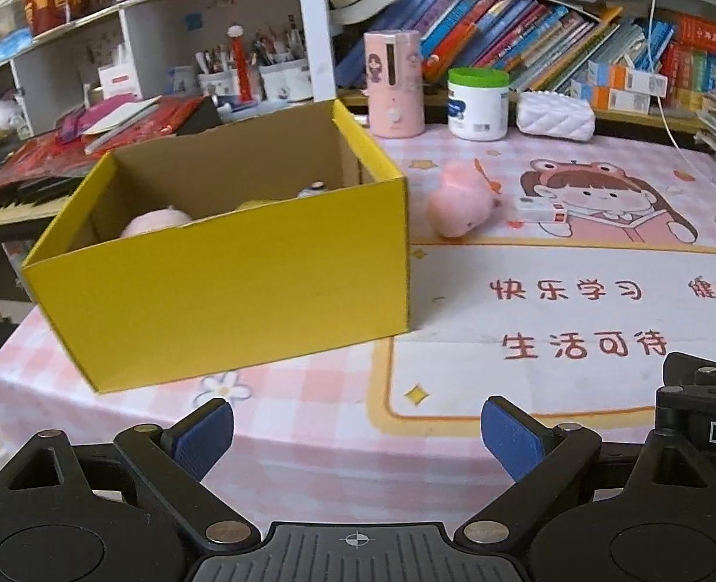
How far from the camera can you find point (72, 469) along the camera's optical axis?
69 millimetres

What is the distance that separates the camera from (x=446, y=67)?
2.229 feet

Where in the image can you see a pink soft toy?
[154,222]

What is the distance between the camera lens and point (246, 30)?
871 mm

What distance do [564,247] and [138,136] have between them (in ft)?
2.038

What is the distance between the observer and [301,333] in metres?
0.284

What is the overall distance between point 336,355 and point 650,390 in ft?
0.717

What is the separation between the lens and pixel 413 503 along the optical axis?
0.258 meters

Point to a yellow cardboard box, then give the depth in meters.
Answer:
(240, 268), 0.244 meters

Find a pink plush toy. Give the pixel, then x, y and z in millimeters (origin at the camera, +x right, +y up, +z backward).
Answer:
(456, 203), at (85, 76, -371)

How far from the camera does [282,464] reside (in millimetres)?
258

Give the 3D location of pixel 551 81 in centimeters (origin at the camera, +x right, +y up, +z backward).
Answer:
(34.3, 37.3, -66.6)

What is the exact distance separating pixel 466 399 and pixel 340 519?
126 millimetres

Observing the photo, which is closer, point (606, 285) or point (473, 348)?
point (473, 348)

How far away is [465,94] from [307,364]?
46.5 cm

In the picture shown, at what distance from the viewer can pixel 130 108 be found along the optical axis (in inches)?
28.02

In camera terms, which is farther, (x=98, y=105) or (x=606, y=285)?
(x=98, y=105)

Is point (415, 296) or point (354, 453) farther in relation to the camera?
point (415, 296)

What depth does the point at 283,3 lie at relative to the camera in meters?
0.824

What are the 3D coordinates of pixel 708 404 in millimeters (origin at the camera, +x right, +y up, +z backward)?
(90, -29, -84)
